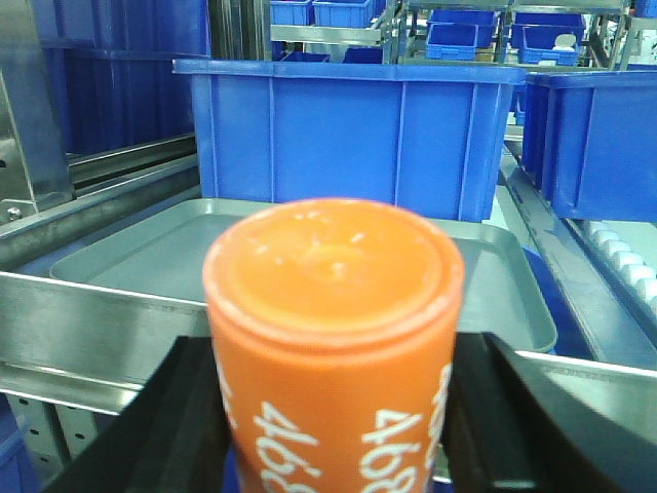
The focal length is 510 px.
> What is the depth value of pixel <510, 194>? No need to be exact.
Somewhere near 64 centimetres.
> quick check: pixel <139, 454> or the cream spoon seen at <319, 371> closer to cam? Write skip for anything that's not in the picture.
skip
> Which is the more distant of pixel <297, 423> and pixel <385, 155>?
That would be pixel <385, 155>.
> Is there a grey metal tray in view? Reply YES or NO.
YES.
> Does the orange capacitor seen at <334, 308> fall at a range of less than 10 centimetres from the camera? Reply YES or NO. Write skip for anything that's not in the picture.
YES.
